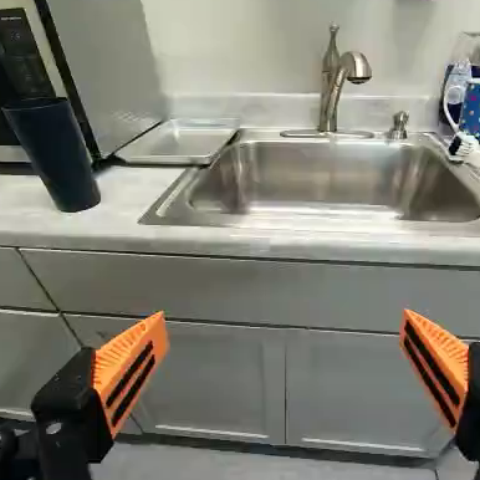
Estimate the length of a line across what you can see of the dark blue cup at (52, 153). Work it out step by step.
Actual span ≈ 7.8 cm
Edge pixels: (31, 163), (83, 140)
Span in pixels = sqrt((83 - 31)^2 + (163 - 140)^2) = 57 px
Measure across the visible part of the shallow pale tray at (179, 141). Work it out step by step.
Actual span ≈ 22.6 cm
Edge pixels: (129, 143), (229, 141)
Span in pixels = sqrt((229 - 129)^2 + (143 - 141)^2) = 100 px
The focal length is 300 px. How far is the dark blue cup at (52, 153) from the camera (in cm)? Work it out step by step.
Distance from the camera = focal length * actual span / span in pixels = 300 * 7.8 / 57 = 41.1 cm
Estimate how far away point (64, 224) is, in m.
0.454
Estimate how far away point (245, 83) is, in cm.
81.1
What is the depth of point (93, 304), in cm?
51.0
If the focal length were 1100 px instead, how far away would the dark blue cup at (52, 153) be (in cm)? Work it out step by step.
Distance from the camera = focal length * actual span / span in pixels = 1100 * 7.8 / 57 = 150.5 cm
